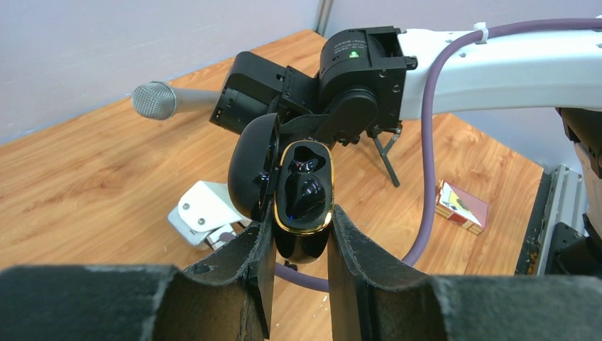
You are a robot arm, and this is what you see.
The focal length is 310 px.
- Given the small red box at (x=462, y=206) and the black charging case at (x=303, y=206), return the one closer to the camera.
- Going with the black charging case.
- Of the surface at (x=446, y=133) and the surface at (x=554, y=35), which sits deeper in the scene?
- The surface at (x=446, y=133) is further away.
- In this picture, how far from the camera is the surface at (x=539, y=67)? Report lengths in centimetres.
- Close to 22.1 cm.
- Which is closer: the surface at (x=511, y=131), the surface at (x=80, y=101)?
- Closer: the surface at (x=80, y=101)
- How far do you reckon the black charging case at (x=303, y=206) is from the surface at (x=539, y=67)? Report lengths in centimetres.
- approx 22.3 cm
